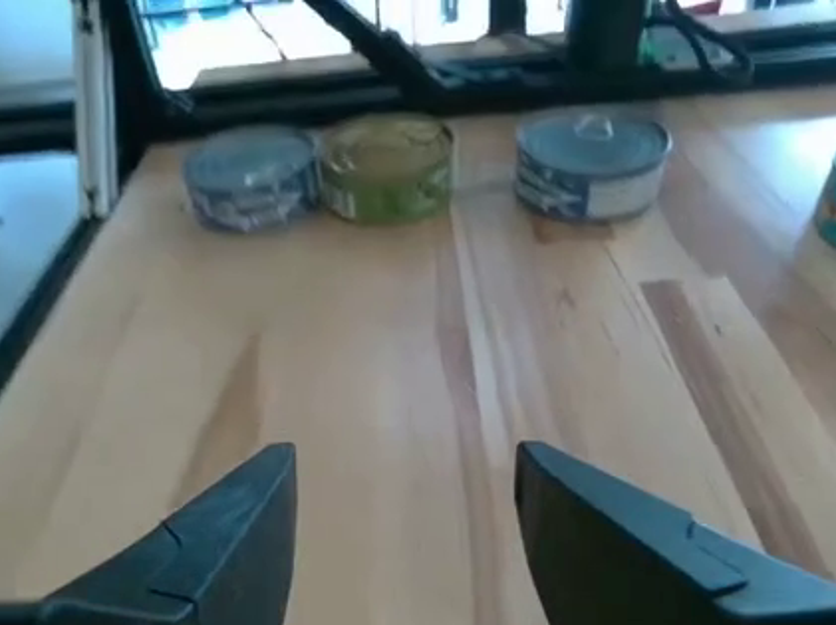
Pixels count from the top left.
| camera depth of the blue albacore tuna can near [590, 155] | 0.36 m |
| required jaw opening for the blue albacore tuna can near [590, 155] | 0.08 m |
